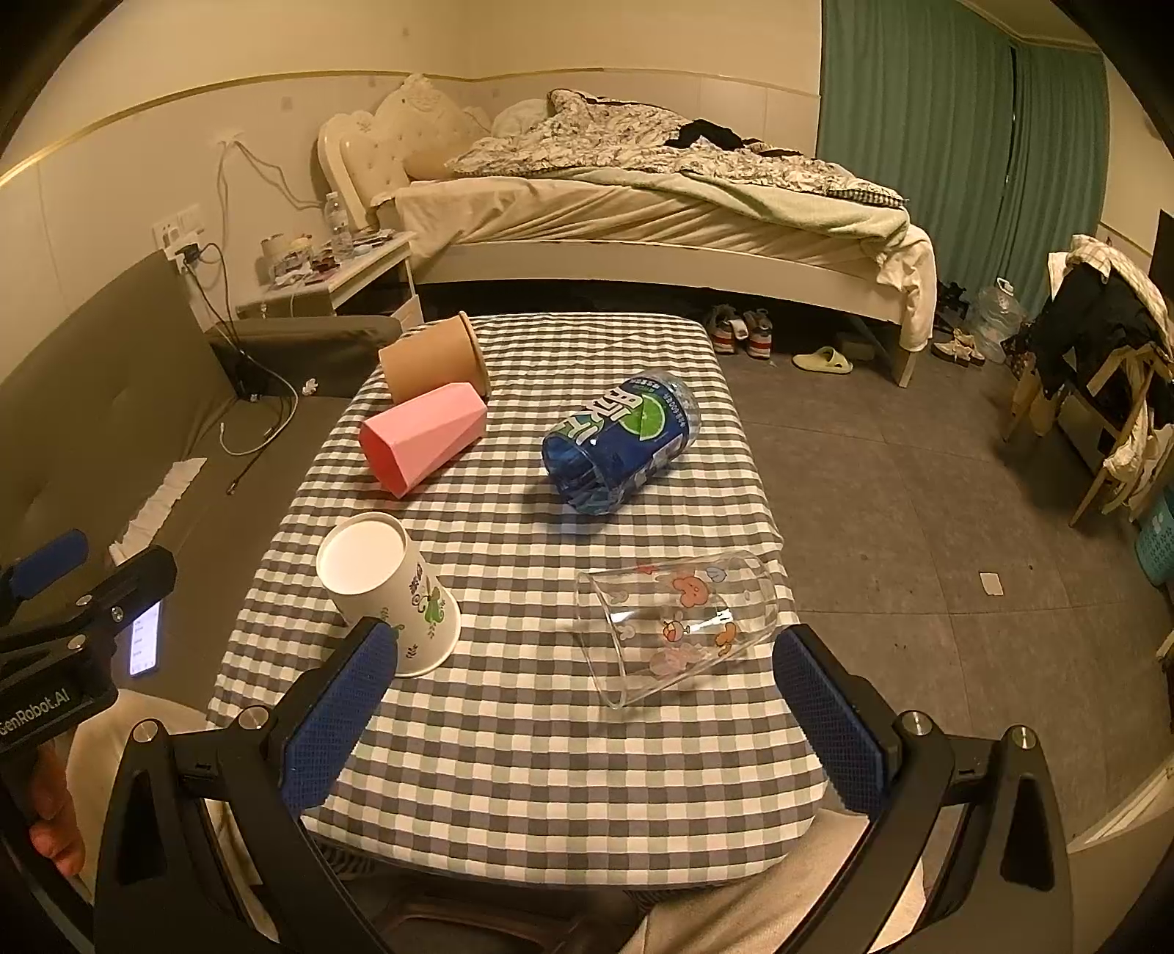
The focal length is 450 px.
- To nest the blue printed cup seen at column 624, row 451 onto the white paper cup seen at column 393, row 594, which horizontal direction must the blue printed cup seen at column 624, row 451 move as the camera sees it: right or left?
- left
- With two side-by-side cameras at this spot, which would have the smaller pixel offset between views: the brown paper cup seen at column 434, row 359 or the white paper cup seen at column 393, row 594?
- the brown paper cup
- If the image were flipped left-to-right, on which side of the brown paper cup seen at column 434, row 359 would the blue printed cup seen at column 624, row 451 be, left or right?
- left
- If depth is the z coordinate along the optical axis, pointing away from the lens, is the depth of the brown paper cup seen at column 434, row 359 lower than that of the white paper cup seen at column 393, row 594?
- no
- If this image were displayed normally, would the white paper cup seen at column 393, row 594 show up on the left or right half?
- left
